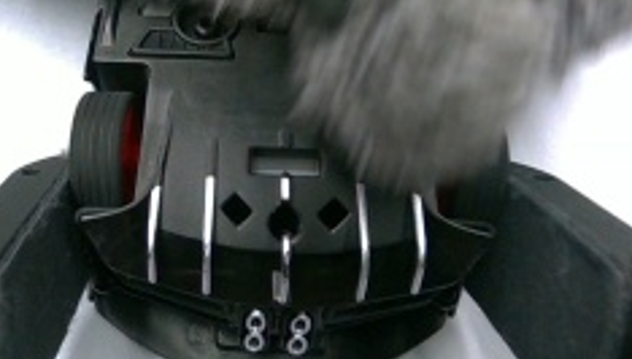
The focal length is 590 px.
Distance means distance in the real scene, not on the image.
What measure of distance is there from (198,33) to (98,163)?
1.02 inches

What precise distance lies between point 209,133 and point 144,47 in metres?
0.019

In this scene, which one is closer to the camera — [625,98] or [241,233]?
[241,233]

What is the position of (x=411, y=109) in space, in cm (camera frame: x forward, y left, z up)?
(6.4, -1.0, 0.7)

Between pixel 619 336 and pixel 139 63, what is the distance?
0.227ft

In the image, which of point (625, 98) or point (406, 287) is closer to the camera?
point (406, 287)

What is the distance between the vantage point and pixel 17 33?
13.1 cm

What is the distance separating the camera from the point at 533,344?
0.082 m

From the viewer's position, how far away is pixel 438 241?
0.081 m

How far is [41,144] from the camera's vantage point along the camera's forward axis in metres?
0.119

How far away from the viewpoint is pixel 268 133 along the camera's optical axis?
0.267 feet

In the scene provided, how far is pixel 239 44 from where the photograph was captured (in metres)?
0.088

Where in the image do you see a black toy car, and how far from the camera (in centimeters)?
(282, 214), 7.9 centimeters

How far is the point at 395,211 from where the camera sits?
80 millimetres

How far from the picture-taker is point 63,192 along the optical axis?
75mm

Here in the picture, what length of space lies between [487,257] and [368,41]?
1.61 inches

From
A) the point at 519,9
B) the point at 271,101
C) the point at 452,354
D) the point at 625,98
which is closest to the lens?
the point at 519,9

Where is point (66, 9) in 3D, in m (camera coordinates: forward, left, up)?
(0.136, 0.062, 0.042)
